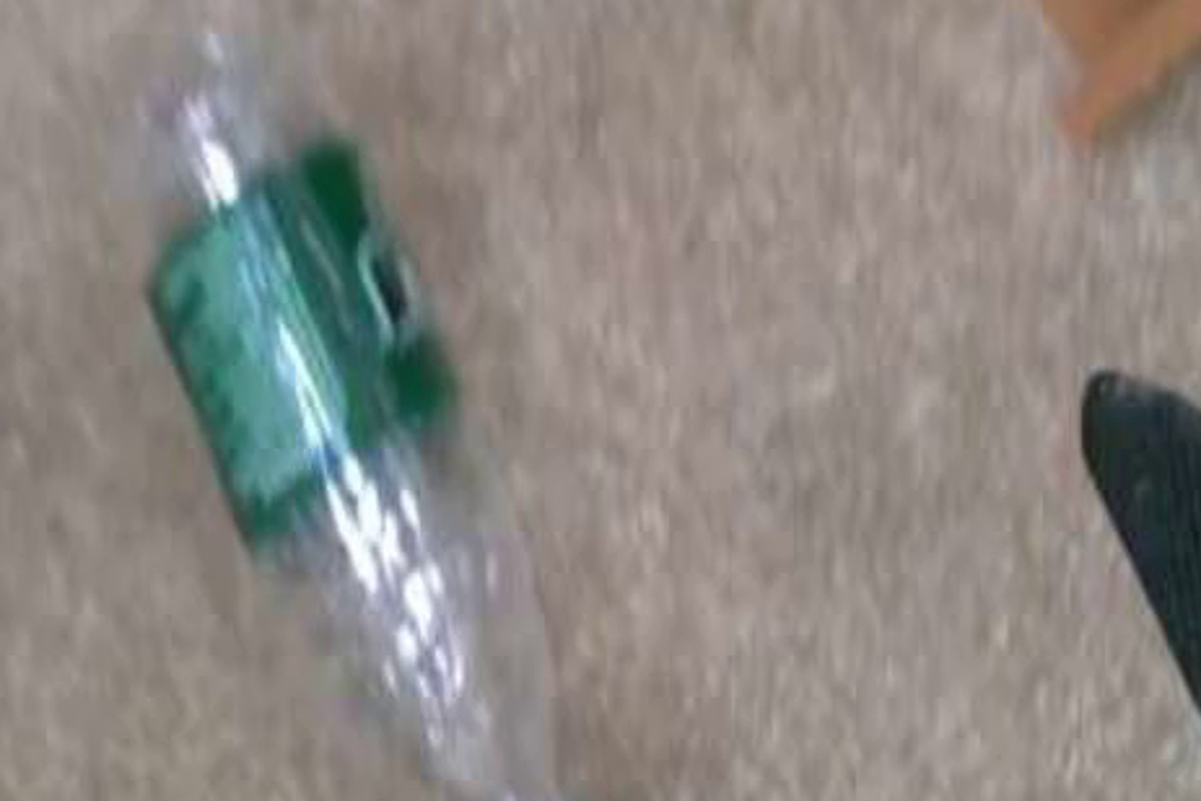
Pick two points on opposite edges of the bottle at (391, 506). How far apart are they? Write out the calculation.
True size ≈ 4.9 cm
Edge pixels: (261, 559), (475, 473)
Apparent size = √((475 − 261)² + (559 − 473)²) = 231 px
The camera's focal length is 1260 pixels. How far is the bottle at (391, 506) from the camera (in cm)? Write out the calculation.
Distance = focal length × true size / apparent size = 1260 × 4.9 / 231 = 26.7 cm
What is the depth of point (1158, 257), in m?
0.37
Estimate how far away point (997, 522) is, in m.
0.34
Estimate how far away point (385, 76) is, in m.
0.34
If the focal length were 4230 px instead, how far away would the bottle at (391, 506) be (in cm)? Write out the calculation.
Distance = focal length × true size / apparent size = 4230 × 4.9 / 231 = 89.7 cm
